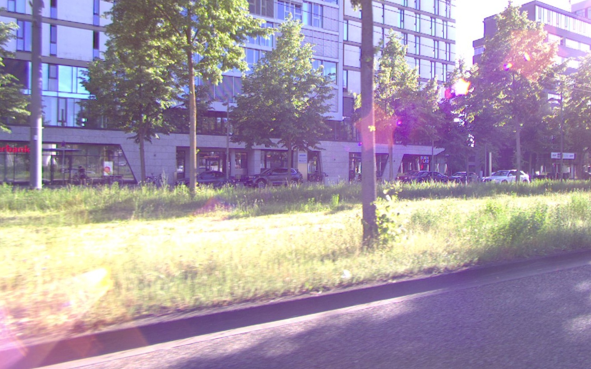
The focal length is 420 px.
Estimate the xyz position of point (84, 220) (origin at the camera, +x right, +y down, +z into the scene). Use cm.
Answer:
(-467, 75, 958)

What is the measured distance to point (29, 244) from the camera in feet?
23.2

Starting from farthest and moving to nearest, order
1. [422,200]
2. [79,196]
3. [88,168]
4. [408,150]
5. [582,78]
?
[408,150] → [88,168] → [582,78] → [422,200] → [79,196]

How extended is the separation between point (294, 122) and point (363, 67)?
24168mm

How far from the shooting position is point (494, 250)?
6127mm

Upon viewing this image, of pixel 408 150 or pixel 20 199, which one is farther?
pixel 408 150

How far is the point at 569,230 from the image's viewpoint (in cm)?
723

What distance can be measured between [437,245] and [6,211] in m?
11.1

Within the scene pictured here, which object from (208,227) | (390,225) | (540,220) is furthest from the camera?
(208,227)

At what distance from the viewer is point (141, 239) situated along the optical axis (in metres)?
7.47

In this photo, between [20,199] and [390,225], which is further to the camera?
[20,199]

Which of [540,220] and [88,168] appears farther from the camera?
[88,168]

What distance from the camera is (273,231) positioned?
26.5 feet

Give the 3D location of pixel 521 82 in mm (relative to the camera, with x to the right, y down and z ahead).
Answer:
(14530, -6286, 25890)

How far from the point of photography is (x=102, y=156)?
137 feet

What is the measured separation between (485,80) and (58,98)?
33525mm

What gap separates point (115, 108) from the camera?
1003 inches

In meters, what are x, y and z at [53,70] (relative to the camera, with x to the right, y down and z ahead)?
(-20.25, -9.25, 35.69)

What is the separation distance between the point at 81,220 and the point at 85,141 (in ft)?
102

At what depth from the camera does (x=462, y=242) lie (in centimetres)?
643

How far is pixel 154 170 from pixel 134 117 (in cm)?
1392

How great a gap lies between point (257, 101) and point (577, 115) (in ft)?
76.4

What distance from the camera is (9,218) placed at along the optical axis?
33.8 ft
